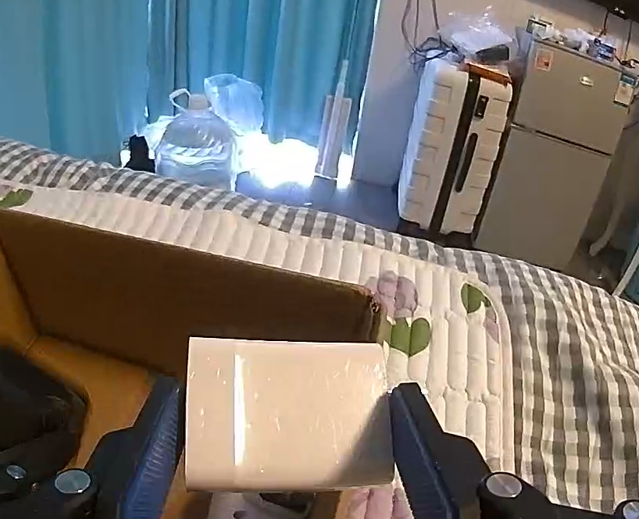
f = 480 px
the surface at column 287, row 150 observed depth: 217 cm
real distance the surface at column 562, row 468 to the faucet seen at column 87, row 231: faucet not visible
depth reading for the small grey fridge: 145 cm
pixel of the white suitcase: column 451, row 145
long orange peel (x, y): not in this picture
